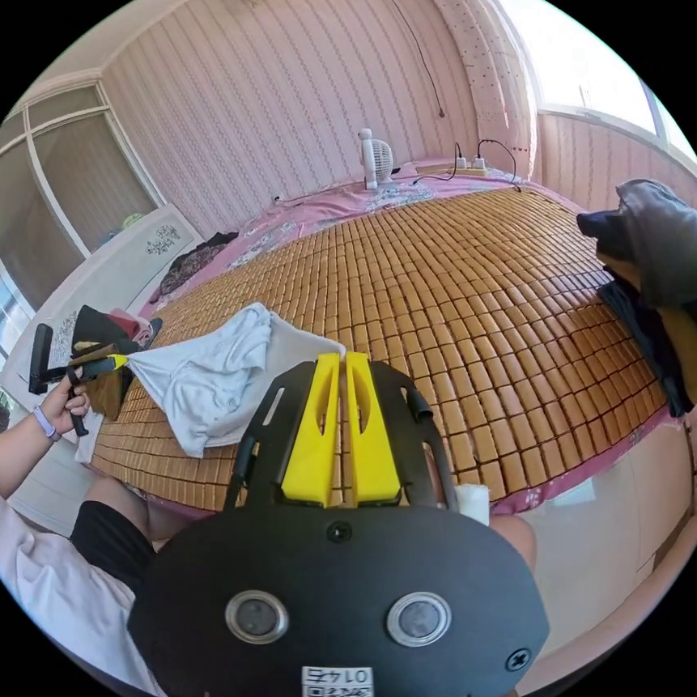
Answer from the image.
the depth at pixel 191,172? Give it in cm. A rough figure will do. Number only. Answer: 120
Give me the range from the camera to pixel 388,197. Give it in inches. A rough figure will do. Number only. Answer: 30
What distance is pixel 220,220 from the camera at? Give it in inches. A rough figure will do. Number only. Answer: 61
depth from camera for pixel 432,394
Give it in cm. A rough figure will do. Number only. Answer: 24
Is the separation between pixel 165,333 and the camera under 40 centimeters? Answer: no
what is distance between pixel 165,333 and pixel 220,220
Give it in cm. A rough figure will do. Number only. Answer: 142
